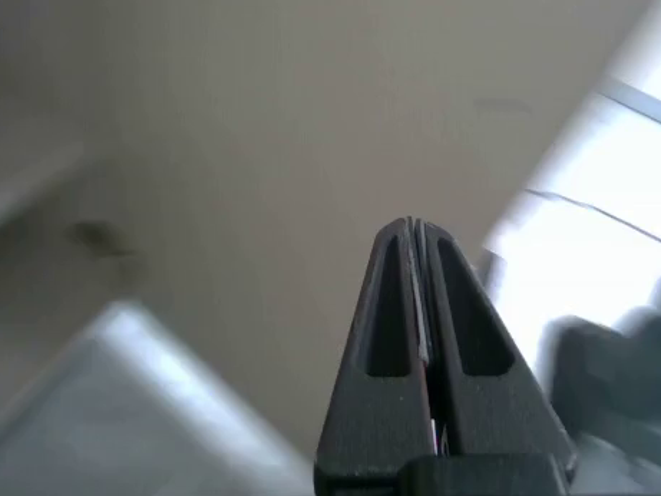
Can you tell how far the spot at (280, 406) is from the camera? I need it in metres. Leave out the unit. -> 0.749
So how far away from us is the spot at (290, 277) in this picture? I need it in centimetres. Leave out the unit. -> 55.4
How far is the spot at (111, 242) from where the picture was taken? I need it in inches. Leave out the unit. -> 24.1
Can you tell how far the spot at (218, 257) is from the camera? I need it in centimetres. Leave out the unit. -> 56.4
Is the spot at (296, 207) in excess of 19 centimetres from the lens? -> Yes.
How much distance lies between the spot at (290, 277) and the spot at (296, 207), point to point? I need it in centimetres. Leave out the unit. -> 10.6
